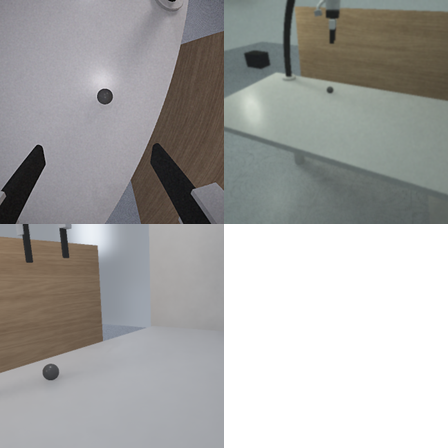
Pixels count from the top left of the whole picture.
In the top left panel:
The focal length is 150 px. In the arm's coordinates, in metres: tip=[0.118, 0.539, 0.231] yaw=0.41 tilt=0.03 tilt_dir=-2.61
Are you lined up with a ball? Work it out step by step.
Ball: at (104, 96)
Where the gripper would land: (100, 102)
Error right in the image: about 0.010 m
Error up in the image: about 0.014 m
Image right, in the arm's axes = (cos(yaw), sin(yaw)) = (cos(0.41), sin(0.41)) = (0.917, 0.399)
Image up, in the arm's axes = (-sin(yaw), cos(yaw)) = (-0.399, 0.917)
Move = error right * image right + error up * image up = 0.010 * (0.917, 0.399) + 0.014 * (-0.399, 0.917) = (0.004, 0.017) m
New position = tip + move = (0.118, 0.539) + (0.004, 0.017) = (0.122, 0.556) m
Distance to move = sqrt(0.004^2 + 0.017^2) = 0.017 m
Lined up (within 0.02 m)? 0.017 < 0.02, so yes
